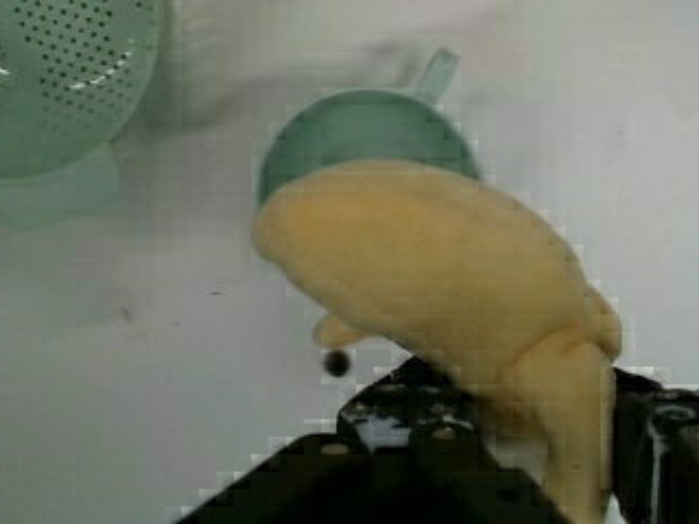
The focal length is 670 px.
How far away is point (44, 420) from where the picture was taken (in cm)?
42.8

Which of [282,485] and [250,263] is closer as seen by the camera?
[282,485]

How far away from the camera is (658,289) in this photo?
411 millimetres

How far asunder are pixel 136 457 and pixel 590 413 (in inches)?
13.66

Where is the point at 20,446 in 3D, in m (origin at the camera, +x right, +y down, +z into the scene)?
(-0.203, 0.114, 0.426)

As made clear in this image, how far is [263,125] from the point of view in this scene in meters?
0.427

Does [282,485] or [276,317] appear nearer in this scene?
[282,485]

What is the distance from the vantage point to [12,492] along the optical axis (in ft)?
1.383

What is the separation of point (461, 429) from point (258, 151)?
334 millimetres

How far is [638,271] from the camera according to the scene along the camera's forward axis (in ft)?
1.348

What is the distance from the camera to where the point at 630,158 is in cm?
41.6

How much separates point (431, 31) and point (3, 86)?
25.1 centimetres

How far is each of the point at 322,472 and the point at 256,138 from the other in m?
0.349

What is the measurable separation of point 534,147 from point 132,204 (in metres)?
0.255

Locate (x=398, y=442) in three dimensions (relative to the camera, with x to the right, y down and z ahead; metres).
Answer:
(0.008, 0.030, 0.113)

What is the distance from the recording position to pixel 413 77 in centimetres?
42.2

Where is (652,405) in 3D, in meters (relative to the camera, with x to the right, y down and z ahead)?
(0.059, 0.028, 0.130)

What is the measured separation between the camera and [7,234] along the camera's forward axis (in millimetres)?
434

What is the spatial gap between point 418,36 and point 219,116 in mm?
136

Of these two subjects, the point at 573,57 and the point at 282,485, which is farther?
the point at 573,57

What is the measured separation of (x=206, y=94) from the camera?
43.2cm
